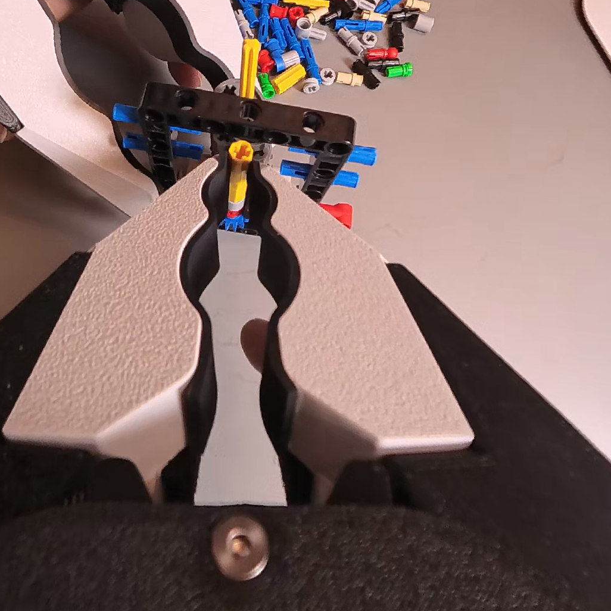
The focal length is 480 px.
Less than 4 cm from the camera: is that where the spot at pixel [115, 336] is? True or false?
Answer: False.
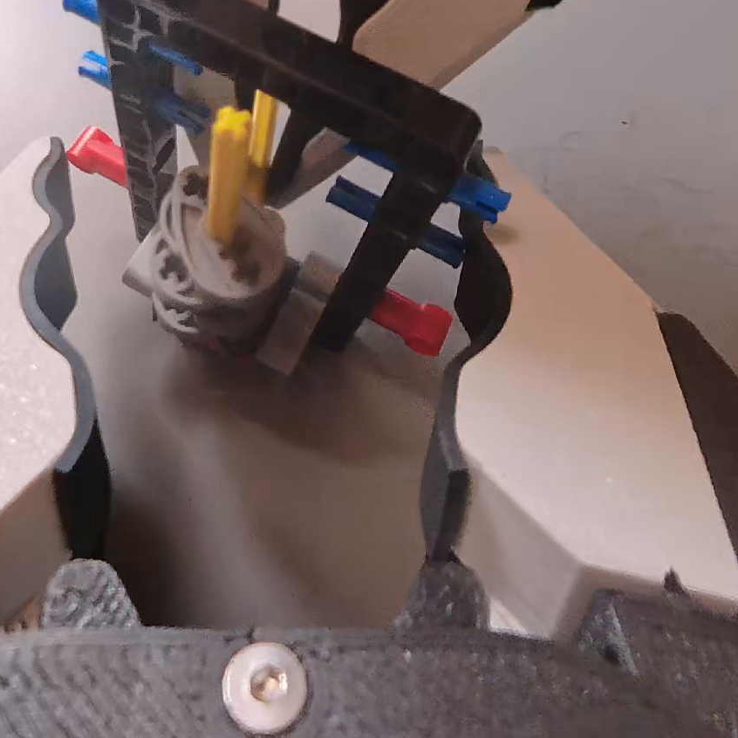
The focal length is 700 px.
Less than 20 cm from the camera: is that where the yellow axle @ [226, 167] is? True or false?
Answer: True.
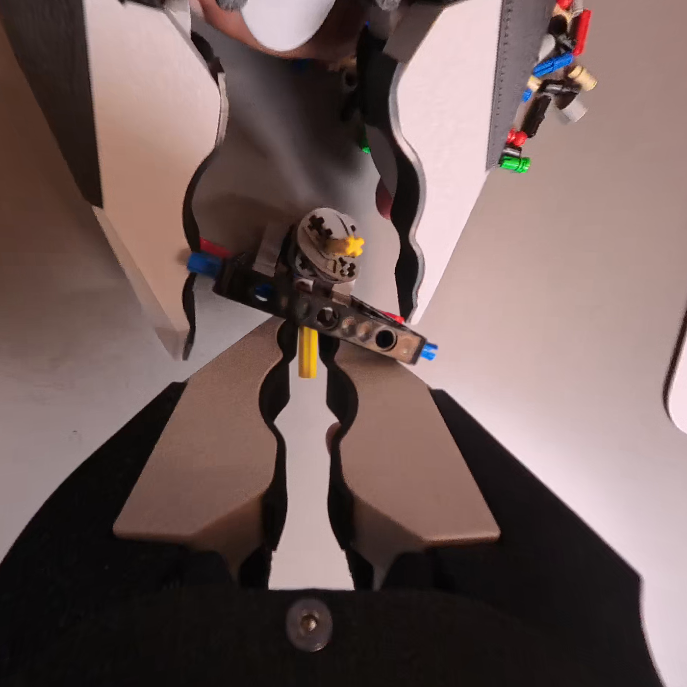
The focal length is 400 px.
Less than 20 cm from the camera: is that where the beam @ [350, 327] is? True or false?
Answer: True.
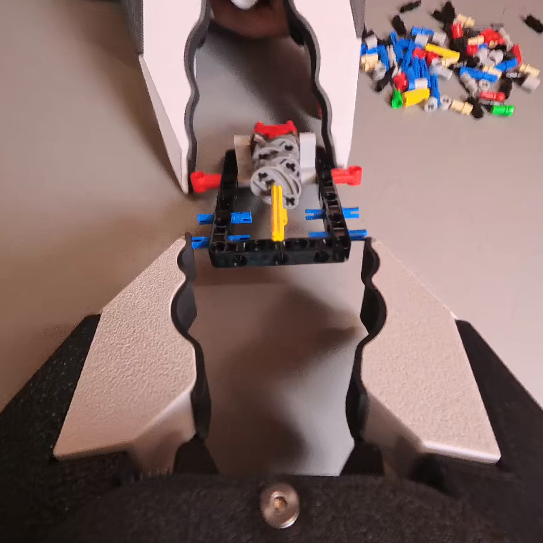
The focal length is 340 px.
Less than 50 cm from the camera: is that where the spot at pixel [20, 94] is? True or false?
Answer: True.
